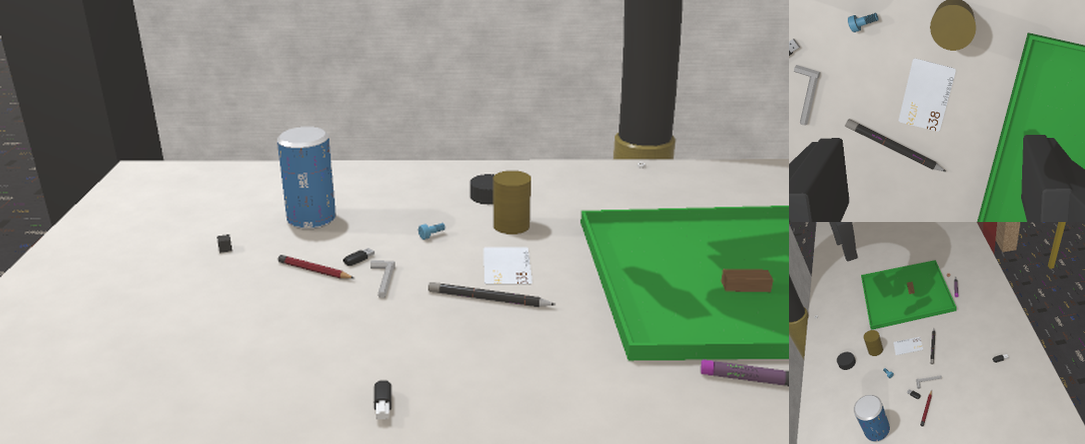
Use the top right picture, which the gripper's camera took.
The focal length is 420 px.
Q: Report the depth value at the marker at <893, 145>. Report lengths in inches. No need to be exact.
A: 21 in.
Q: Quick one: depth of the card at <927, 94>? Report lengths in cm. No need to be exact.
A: 53 cm.
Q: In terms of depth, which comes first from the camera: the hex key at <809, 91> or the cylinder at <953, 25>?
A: The cylinder.
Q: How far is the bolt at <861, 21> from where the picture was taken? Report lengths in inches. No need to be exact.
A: 19 in.
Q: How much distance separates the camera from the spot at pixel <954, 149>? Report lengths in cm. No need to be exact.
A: 55 cm.
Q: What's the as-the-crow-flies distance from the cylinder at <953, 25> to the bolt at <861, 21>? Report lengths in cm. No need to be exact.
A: 12 cm.
